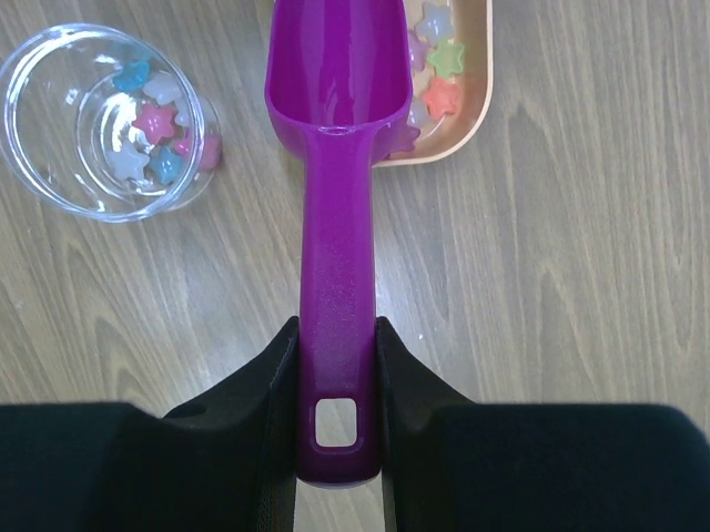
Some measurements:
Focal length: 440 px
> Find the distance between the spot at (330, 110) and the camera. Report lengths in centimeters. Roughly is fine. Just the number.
18
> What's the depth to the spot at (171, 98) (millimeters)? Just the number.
234
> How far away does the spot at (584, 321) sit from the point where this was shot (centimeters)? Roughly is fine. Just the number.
30
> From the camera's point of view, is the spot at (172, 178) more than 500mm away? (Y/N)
N
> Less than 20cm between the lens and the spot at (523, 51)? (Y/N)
N
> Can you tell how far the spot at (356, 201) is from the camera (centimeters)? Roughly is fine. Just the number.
14
